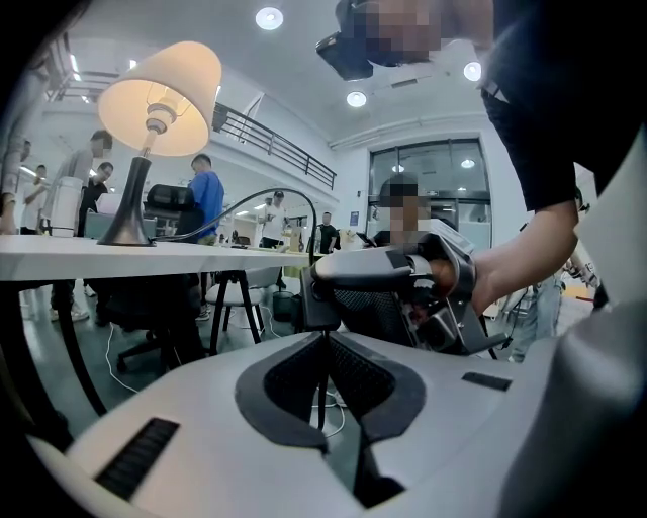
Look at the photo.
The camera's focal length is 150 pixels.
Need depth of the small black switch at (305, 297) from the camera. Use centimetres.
Approximately 11.3 centimetres.
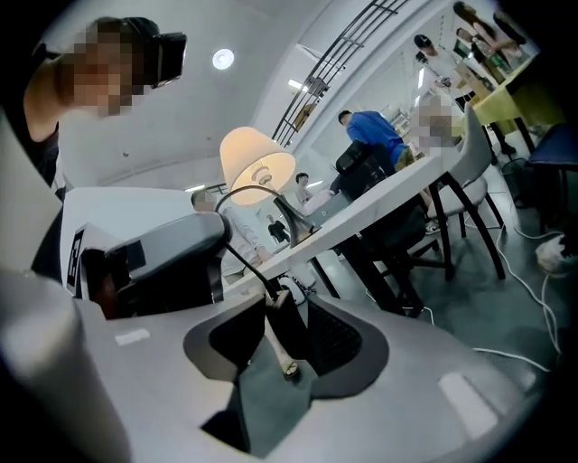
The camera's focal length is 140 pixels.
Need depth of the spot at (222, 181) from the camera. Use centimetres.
Approximately 564.8 centimetres.
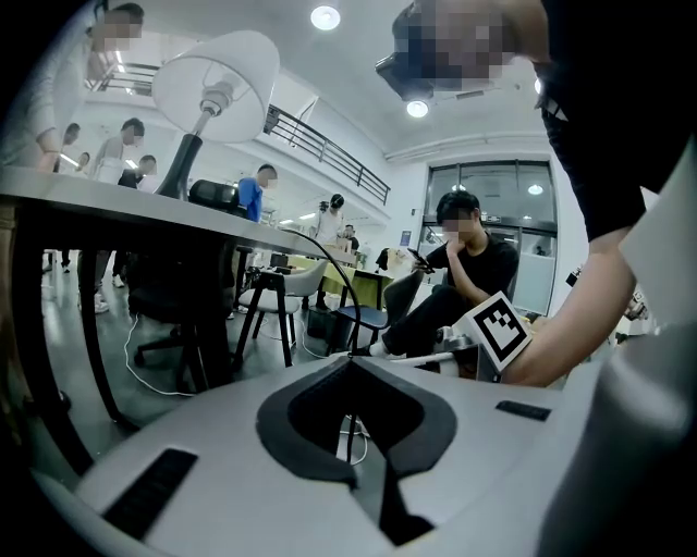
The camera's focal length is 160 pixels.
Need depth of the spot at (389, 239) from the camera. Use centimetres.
Approximately 484.8 centimetres.
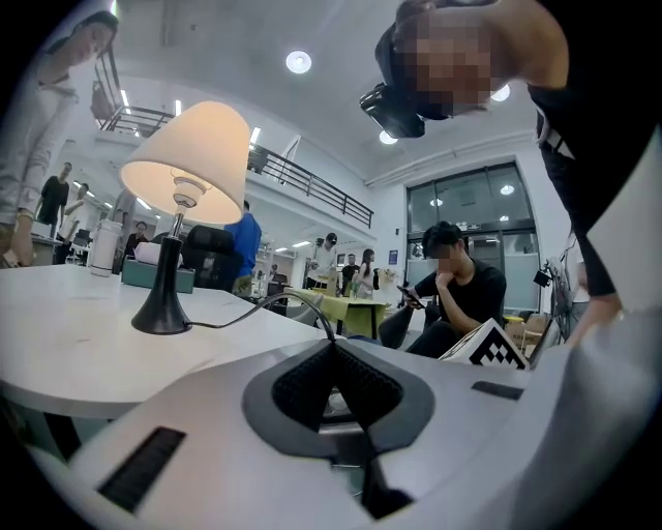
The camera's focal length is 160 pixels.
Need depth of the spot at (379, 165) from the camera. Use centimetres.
Approximately 493.7 centimetres.
